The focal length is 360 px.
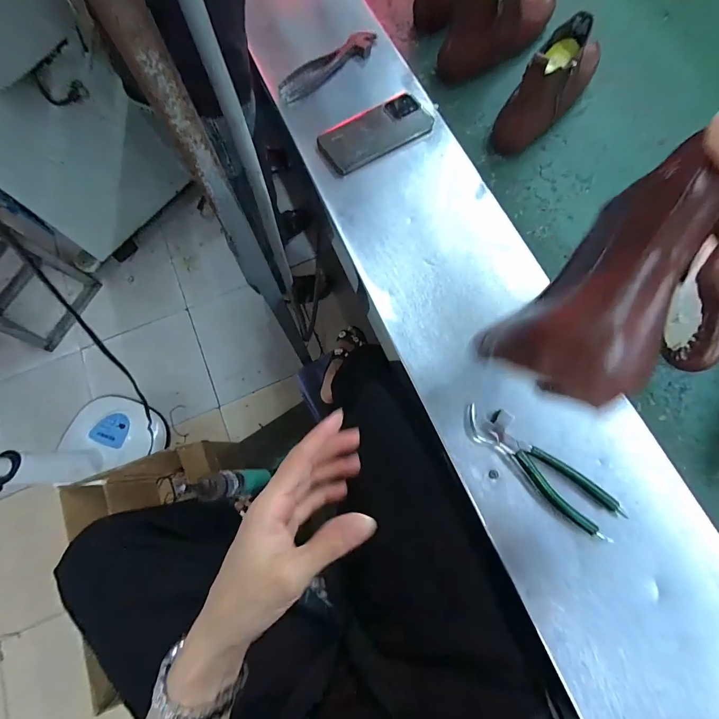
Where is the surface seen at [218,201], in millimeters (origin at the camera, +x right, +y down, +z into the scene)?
(-148, -166, 373)

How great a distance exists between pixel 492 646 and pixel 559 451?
0.707 ft

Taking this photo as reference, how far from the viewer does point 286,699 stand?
36.2cm

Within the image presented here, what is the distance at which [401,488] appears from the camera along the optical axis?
426 mm

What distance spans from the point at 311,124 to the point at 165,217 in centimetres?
110.8

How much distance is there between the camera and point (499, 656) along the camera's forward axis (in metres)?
0.35

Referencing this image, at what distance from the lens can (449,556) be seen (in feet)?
1.26

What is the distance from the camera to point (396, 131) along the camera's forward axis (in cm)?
54.1

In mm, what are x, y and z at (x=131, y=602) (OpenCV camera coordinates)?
(-281, 299, 438)

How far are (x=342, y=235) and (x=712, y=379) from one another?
52.2cm

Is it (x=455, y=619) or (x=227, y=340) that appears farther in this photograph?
(x=227, y=340)

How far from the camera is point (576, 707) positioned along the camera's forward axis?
0.35 m

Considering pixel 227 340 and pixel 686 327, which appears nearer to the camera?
pixel 686 327

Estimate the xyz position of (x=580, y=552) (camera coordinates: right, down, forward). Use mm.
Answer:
(241, 211, 388)

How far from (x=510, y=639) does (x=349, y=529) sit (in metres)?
0.27

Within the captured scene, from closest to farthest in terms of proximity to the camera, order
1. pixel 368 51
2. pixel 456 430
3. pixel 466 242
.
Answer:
pixel 456 430
pixel 466 242
pixel 368 51

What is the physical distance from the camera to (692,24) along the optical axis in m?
0.66

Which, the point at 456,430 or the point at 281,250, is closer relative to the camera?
the point at 456,430

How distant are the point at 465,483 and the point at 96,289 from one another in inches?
62.04

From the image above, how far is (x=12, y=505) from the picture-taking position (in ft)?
3.89

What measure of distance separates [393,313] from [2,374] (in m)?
1.58

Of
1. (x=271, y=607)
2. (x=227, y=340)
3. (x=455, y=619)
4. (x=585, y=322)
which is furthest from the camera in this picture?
(x=227, y=340)

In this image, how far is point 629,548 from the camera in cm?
38.4
